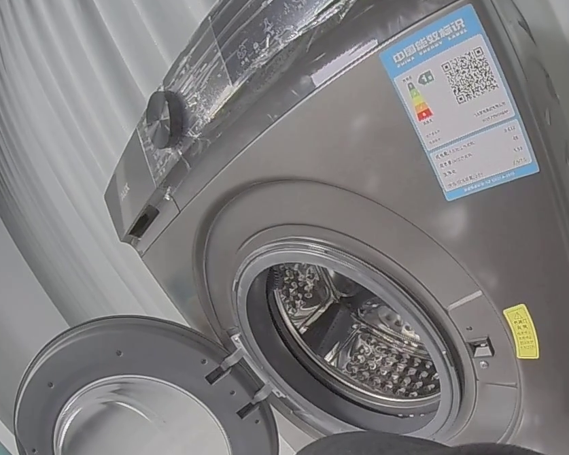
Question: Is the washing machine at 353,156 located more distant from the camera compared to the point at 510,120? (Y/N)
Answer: Y

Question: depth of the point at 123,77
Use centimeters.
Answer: Its depth is about 124.3 centimeters.

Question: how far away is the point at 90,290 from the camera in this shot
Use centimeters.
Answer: The point at 90,290 sits about 261.8 centimeters away.

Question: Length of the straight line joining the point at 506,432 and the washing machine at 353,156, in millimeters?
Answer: Looks like 320 millimeters.

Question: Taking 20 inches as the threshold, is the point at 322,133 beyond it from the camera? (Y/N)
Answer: N

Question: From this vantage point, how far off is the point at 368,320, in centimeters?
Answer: The camera is 76.6 centimeters from the point at 368,320.

